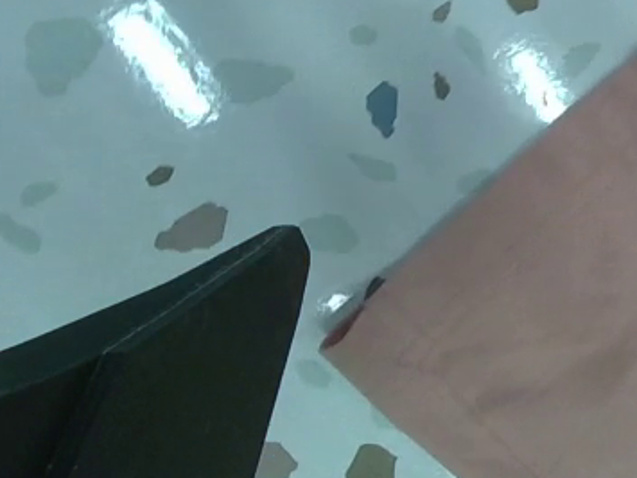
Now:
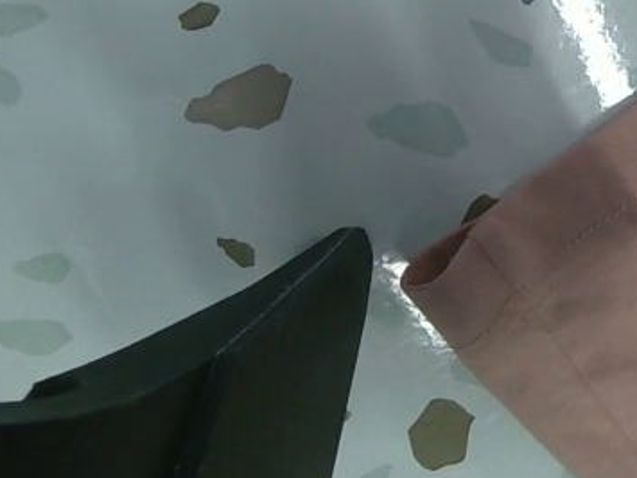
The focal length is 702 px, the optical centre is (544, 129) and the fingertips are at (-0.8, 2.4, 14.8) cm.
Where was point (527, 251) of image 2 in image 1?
[412, 313]
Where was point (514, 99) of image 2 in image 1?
[388, 204]
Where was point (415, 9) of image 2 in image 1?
[309, 152]
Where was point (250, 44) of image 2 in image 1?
[196, 189]
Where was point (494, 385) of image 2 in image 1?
[404, 425]
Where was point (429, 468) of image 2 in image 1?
out of view
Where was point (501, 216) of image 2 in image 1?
[389, 289]
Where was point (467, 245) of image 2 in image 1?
[364, 312]
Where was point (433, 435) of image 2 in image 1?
[366, 477]
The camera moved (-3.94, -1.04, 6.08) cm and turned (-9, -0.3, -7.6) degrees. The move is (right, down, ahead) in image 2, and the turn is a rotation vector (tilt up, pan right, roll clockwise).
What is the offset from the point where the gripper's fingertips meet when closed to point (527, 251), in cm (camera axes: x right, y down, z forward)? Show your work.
Match in image 1: (412, 313)
Lens distortion: small
Without the rotation = (412, 313) rotated by (9, 0.3, 7.6) degrees = (404, 181)
Shift in x = 404 - 527 = -123 px
Pixels from centre = 404 - 544 = -140 px
Depth = (focal length * move right - pixels from centre * move ahead) / shift = (702 * (-3.94) - (-140) * 6.08) / (-123) = (-2765.88 - (-851.2)) / (-123) = -1914.68 / (-123) = 15.6 cm
Right of the camera = (x - centre x) * depth / focal length = (527 - 544) * 15.6 / 702 = -0.4 cm
Down from the camera = (y - centre y) * depth / focal length = (251 - 129) * 15.6 / 702 = 2.7 cm
Offset = (right, down, depth) - fingertips = (-0.4, 2.7, 15.6) - (-0.8, 2.4, 14.8) = (0.4, 0.3, 0.8) cm
Is that point where the fingertips would close? yes
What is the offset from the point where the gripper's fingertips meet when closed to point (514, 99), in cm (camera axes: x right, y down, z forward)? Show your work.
Match in image 1: (388, 204)
Lens distortion: small
Without the rotation = (388, 204) rotated by (9, 0.3, 7.6) degrees = (391, 73)
Shift in x = 391 - 514 = -123 px
Pixels from centre = 391 - 544 = -153 px
Depth = (focal length * move right - pixels from centre * move ahead) / shift = (702 * (-3.94) - (-153) * 6.08) / (-123) = (-2765.88 - (-930.24)) / (-123) = -1835.64 / (-123) = 14.9 cm
Right of the camera = (x - centre x) * depth / focal length = (514 - 544) * 14.9 / 702 = -0.6 cm
Down from the camera = (y - centre y) * depth / focal length = (99 - 129) * 14.9 / 702 = -0.6 cm
Offset = (right, down, depth) - fingertips = (-0.6, -0.6, 14.9) - (-0.8, 2.4, 14.8) = (0.2, -3.0, 0.1) cm
Is that point where the fingertips would close? no
